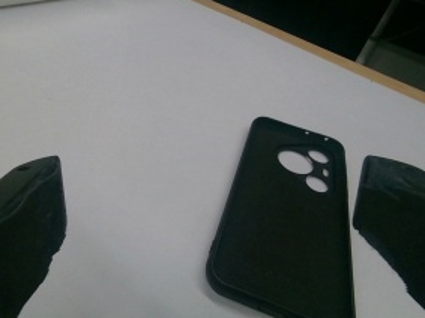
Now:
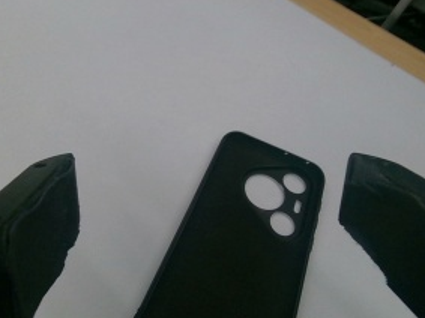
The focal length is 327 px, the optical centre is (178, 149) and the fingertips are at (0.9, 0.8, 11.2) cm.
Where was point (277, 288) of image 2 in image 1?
[326, 228]
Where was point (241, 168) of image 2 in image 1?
[272, 144]
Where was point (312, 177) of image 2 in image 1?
[333, 151]
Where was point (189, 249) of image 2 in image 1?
[244, 201]
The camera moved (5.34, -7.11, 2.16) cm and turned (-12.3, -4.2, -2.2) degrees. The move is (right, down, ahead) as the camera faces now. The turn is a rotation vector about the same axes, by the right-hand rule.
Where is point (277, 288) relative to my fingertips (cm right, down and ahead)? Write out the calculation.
Match in image 1: (326, 228)
Lens distortion: small
Without the rotation = (326, 228) rotated by (12.3, 4.2, 2.2) degrees = (349, 164)
Parallax in y = 164 - 288 = -124 px
Pixels from centre = 164 - 149 = 15 px
Depth = (focal length * move down - pixels from centre * move ahead) / parallax = (327 * (-7.11) - 15 * 2.16) / (-124) = (-2324.97 - 32.4) / (-124) = -2357.37 / (-124) = 19.0 cm
Right of the camera = (x - centre x) * depth / focal length = (277 - 178) * 19.0 / 327 = 5.8 cm
Down from the camera = (y - centre y) * depth / focal length = (288 - 149) * 19.0 / 327 = 8.1 cm
Offset = (right, down, depth) - fingertips = (5.8, 8.1, 19.0) - (0.9, 0.8, 11.2) = (4.9, 7.3, 7.8) cm
Is that point where the fingertips would close? no
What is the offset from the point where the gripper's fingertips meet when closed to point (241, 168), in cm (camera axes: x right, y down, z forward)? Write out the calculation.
Match in image 1: (272, 144)
Lens distortion: small
Without the rotation = (272, 144) rotated by (12.3, 4.2, 2.2) degrees = (303, 76)
Parallax in y = 76 - 168 = -92 px
Pixels from centre = 76 - 149 = -73 px
Depth = (focal length * move down - pixels from centre * move ahead) / parallax = (327 * (-7.11) - (-73) * 2.16) / (-92) = (-2324.97 - (-157.68)) / (-92) = -2167.29 / (-92) = 23.6 cm
Right of the camera = (x - centre x) * depth / focal length = (241 - 178) * 23.6 / 327 = 4.5 cm
Down from the camera = (y - centre y) * depth / focal length = (168 - 149) * 23.6 / 327 = 1.4 cm
Offset = (right, down, depth) - fingertips = (4.5, 1.4, 23.6) - (0.9, 0.8, 11.2) = (3.6, 0.6, 12.4) cm
Is that point where the fingertips would close? no
